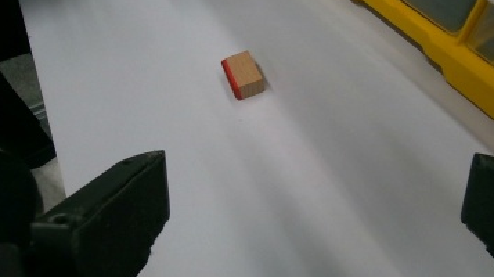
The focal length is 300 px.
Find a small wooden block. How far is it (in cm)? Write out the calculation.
Pixel: (242, 74)
Edges: (235, 55), (252, 95)
Apparent size = sqrt((252 - 235)^2 + (95 - 55)^2) = 43 px
Physical size: about 3.7 cm
Distance from the camera = focal length * physical size / apparent size = 300 * 3.7 / 43 = 25.8 cm
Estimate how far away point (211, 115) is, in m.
0.237
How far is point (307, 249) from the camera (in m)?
0.183
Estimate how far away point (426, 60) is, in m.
0.255
